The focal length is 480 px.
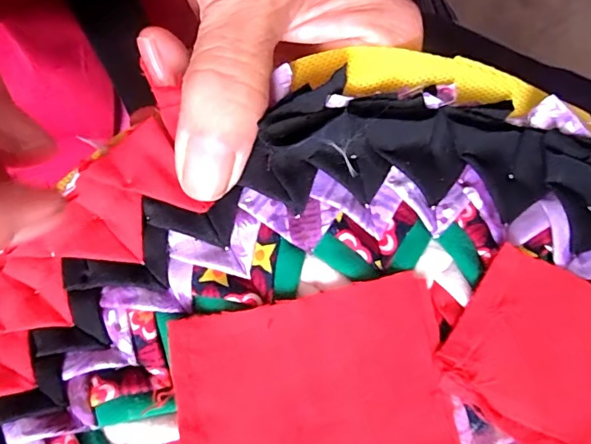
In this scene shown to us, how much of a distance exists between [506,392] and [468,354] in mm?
13

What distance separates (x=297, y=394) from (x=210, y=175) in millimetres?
64

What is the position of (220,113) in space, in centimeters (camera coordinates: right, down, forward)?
(-2.0, -2.9, 12.4)

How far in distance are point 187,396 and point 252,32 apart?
97 millimetres

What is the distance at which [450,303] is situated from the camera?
0.456 ft

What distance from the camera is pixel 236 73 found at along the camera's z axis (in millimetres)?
122

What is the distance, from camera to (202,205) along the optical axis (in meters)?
0.14

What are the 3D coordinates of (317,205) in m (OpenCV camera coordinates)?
(0.006, -0.005, 0.138)

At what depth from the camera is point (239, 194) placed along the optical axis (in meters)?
0.14

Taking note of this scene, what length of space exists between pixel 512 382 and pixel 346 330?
46 millimetres

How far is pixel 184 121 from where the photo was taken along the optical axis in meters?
0.13

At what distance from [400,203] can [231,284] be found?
0.179 ft

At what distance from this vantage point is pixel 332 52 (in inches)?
5.54

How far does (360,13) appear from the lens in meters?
0.14

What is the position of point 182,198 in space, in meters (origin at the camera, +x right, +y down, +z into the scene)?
(-0.032, -0.007, 0.138)

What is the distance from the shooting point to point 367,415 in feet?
0.42

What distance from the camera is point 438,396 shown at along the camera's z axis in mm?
130
